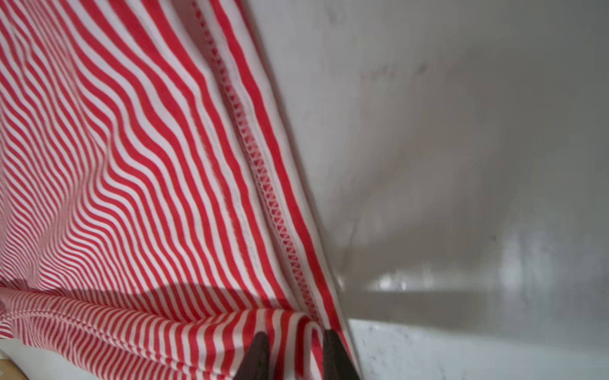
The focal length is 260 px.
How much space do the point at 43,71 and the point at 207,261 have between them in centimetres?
11.5

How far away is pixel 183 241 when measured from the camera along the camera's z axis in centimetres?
12.0

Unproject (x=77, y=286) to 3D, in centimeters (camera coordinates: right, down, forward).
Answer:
(-17.7, 7.0, 19.0)

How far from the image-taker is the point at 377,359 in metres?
0.10

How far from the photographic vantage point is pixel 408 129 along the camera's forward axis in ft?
0.23

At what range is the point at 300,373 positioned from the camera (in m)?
0.09

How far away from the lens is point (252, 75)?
0.261 feet

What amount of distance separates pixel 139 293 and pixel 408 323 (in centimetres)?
15.4

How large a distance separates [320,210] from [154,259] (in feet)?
0.34

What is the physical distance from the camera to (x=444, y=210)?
7.3 centimetres

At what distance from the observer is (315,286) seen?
100 millimetres

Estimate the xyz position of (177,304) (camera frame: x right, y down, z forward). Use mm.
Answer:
(-72, 60, 140)

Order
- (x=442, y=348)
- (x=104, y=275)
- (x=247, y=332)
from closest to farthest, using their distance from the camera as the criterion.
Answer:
(x=442, y=348)
(x=247, y=332)
(x=104, y=275)

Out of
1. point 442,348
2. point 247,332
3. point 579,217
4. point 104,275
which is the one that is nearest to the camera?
point 579,217

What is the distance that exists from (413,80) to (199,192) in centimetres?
8.4

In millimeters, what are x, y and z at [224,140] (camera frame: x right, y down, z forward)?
(-28, -16, 90)

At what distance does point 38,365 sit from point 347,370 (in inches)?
21.58

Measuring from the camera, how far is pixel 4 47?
128mm

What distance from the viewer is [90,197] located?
0.14 m

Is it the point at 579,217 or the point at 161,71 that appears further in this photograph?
the point at 161,71

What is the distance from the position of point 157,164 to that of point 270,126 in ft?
0.19

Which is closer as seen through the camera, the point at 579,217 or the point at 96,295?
the point at 579,217
